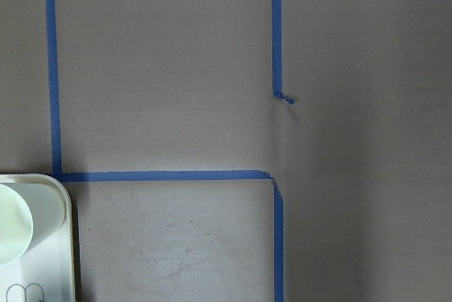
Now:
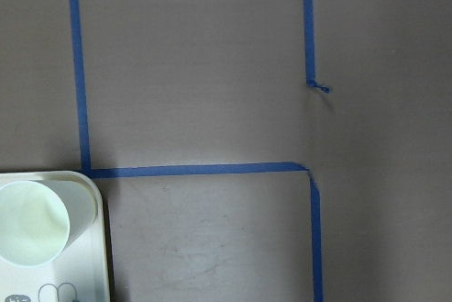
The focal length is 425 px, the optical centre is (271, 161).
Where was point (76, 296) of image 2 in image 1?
[43, 297]
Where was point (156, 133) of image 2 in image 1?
[125, 139]
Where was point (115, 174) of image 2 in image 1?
[86, 179]
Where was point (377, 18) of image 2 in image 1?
[341, 34]
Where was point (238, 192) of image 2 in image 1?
[204, 198]
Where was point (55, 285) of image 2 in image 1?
[23, 286]
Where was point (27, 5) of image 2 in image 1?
[5, 13]
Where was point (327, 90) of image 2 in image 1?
[292, 101]
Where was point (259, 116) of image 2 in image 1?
[226, 125]
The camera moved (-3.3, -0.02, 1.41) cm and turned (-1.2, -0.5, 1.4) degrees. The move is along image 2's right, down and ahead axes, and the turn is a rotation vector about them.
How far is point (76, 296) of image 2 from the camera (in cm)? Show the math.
Same point in image 1: (43, 297)
Lens distortion: small
Without the rotation = (43, 297) rotated by (1.2, 0.5, -1.4) degrees = (52, 292)
Disparity in x = 52 - 76 = -24 px
Pixels from centre = 52 - 271 = -219 px
Depth = (focal length * move right - pixels from centre * move ahead) / disparity = (425 * (-3.3) - (-219) * 1.41) / (-24) = (-1402.5 - (-308.79)) / (-24) = -1093.71 / (-24) = 45.6 cm
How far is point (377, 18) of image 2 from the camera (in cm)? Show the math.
Same point in image 1: (341, 34)
Lens distortion: small
Without the rotation = (341, 34) rotated by (1.2, 0.5, -1.4) degrees = (342, 22)
Disparity in x = 342 - 377 = -35 px
Pixels from centre = 342 - 271 = 71 px
Depth = (focal length * move right - pixels from centre * move ahead) / disparity = (425 * (-3.3) - 71 * 1.41) / (-35) = (-1402.5 - 100.11) / (-35) = -1502.61 / (-35) = 42.9 cm
